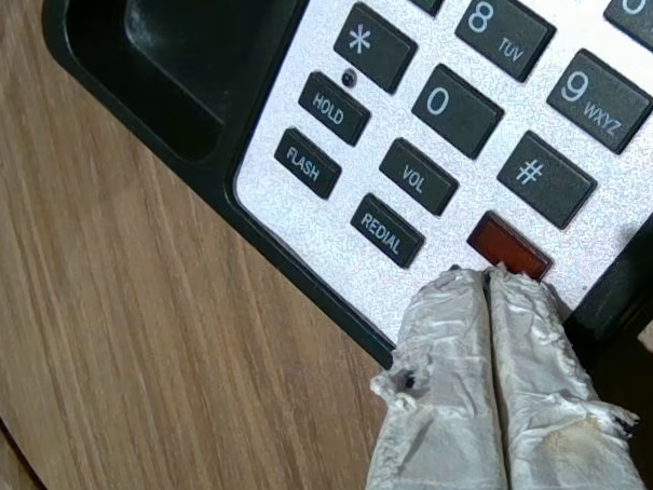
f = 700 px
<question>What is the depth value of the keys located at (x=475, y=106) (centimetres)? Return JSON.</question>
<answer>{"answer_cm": 11.3}</answer>
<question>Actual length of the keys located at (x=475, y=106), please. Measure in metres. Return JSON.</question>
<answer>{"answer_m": 0.014}</answer>
